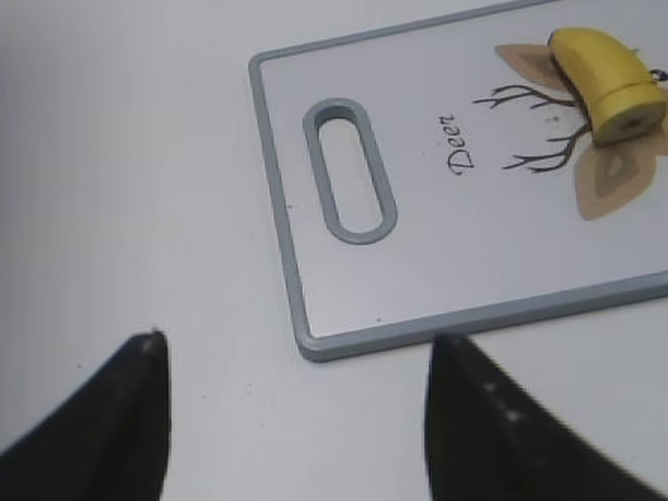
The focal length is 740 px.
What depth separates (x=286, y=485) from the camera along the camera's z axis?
0.330m

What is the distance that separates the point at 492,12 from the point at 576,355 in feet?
0.786

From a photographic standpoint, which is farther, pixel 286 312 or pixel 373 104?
pixel 373 104

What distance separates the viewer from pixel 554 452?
0.285 ft

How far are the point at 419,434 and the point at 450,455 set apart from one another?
0.237m

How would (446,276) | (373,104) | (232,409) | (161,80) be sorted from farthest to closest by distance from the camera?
1. (161,80)
2. (373,104)
3. (446,276)
4. (232,409)

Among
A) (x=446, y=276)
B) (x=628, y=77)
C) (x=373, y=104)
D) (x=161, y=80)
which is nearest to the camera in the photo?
(x=446, y=276)

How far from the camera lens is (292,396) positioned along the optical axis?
35.1cm

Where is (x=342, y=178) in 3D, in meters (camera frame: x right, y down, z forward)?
(0.005, -0.041, 0.416)

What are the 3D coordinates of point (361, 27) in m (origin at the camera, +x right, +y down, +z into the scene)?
(0.019, -0.150, 0.491)

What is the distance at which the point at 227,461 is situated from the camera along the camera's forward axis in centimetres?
33.6

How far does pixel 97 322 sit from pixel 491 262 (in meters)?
0.202

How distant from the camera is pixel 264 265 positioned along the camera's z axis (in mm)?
391

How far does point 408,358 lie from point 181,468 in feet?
0.378

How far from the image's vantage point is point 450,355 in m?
0.111

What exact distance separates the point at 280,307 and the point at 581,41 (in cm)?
22.8

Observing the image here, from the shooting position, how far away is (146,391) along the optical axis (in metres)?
0.104

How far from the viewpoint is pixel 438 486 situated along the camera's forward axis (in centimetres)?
11.5

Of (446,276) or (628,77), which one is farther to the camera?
(628,77)

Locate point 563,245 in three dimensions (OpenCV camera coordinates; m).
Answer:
(0.113, -0.003, 0.380)

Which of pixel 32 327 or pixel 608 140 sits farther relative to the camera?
pixel 608 140

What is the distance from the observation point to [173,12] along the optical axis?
515 millimetres

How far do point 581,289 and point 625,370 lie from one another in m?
0.041
